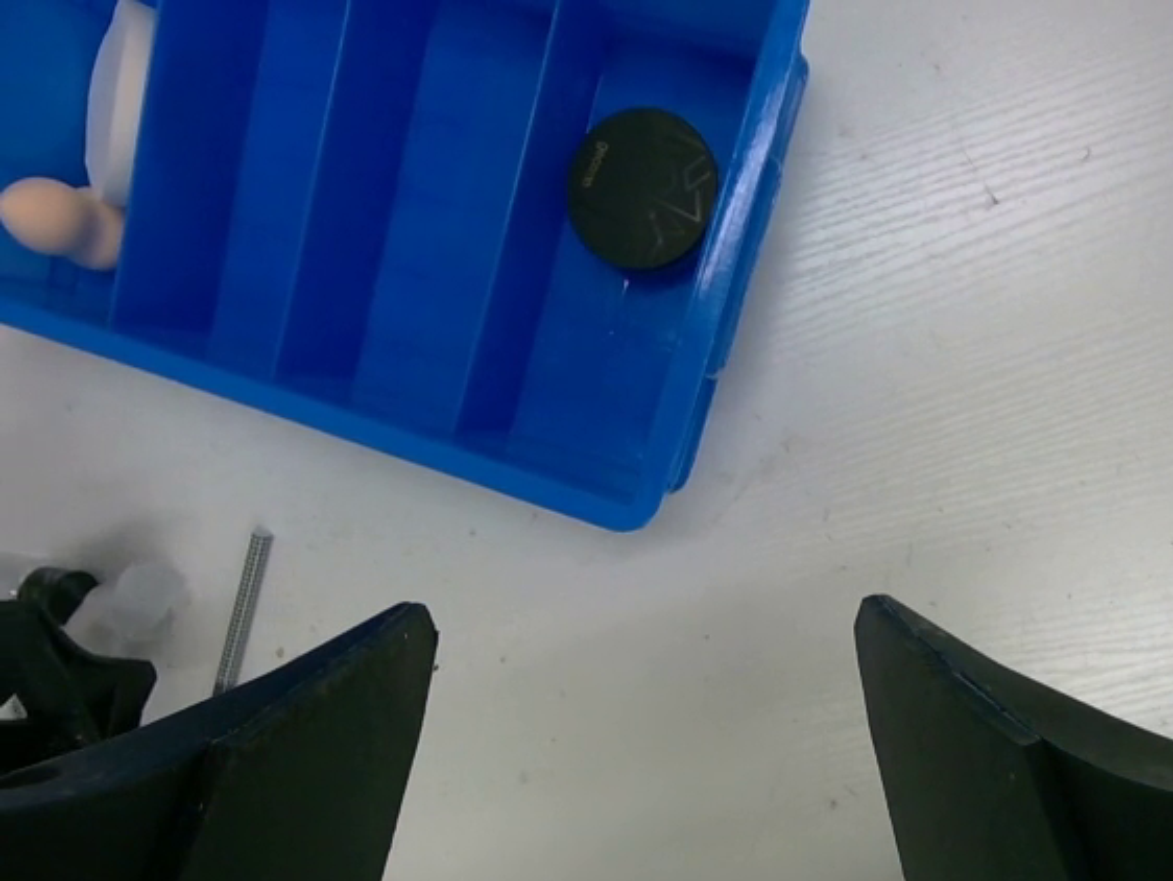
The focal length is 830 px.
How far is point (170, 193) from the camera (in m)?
0.355
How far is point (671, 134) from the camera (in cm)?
32.1
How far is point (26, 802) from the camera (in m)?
0.061
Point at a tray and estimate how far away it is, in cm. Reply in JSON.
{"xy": [731, 274], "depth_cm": 27.3}
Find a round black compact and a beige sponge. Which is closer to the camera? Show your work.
Round black compact: pixel (643, 186), depth ≈ 32.6 cm
Beige sponge: pixel (53, 216), depth ≈ 36.2 cm
Comparison: 32.6 < 36.2
Answer: round black compact
